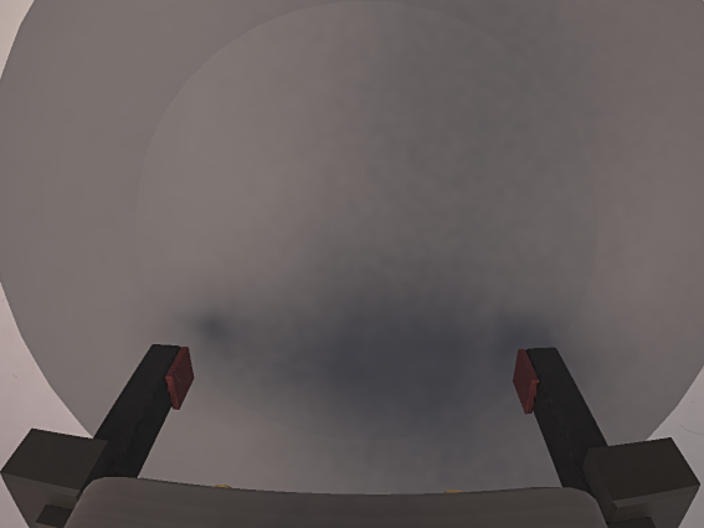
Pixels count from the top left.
| lateral gap from the fingertips to the plate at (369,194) | Right by 0.4 centimetres. |
| TCP delta to the spot at (169,170) | Left by 5.7 centimetres, up by 4.8 centimetres, forward by 3.2 centimetres. |
| forward distance from the jaw tips along the gripper's axis to the plate | 3.0 centimetres. |
| tool-frame up/down offset to the plate | Up by 4.0 centimetres. |
